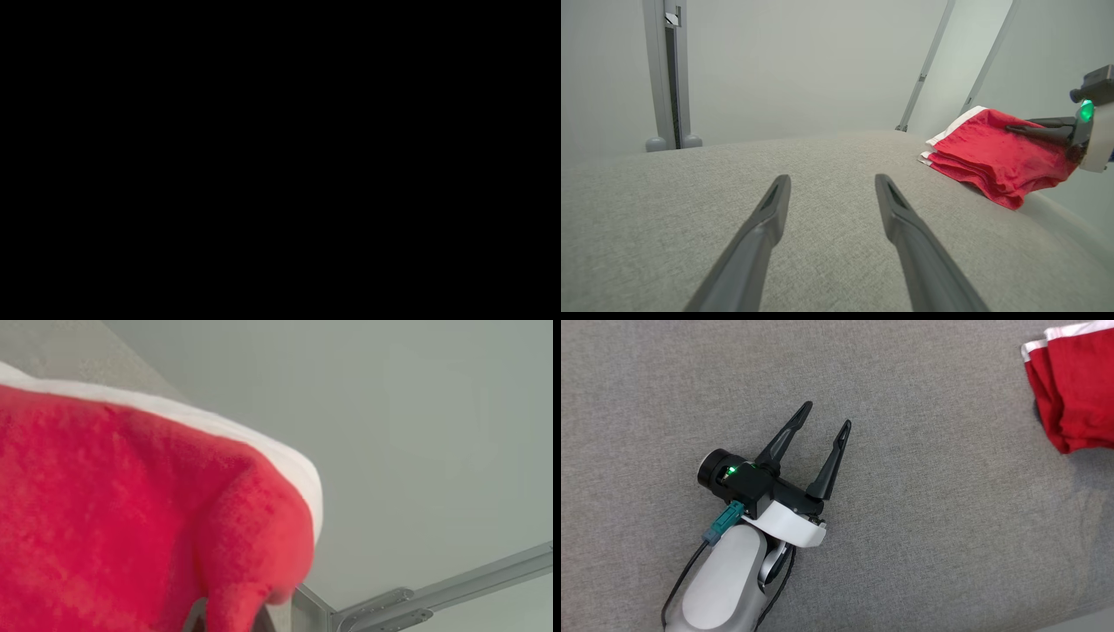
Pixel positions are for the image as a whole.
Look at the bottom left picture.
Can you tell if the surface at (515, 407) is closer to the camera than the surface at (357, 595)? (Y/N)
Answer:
Y.
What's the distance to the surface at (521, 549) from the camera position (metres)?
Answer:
~0.739 m.
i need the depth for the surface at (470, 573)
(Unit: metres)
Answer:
~0.775 m.
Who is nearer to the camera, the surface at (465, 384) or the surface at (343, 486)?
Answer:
The surface at (465, 384).
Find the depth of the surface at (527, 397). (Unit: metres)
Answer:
~0.596 m.
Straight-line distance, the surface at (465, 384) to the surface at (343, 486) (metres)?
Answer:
~0.205 m.
